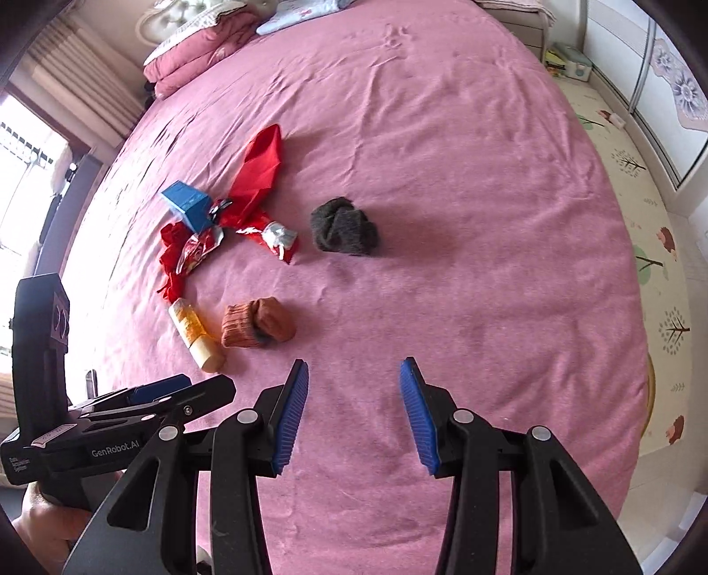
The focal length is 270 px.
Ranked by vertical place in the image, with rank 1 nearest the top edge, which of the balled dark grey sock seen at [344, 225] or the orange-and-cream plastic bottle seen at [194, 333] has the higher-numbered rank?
The orange-and-cream plastic bottle
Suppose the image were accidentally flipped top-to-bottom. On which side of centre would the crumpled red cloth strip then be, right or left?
Left
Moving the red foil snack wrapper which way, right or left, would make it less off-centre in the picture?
Right
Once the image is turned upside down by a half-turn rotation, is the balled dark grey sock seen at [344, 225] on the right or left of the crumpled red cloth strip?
Left
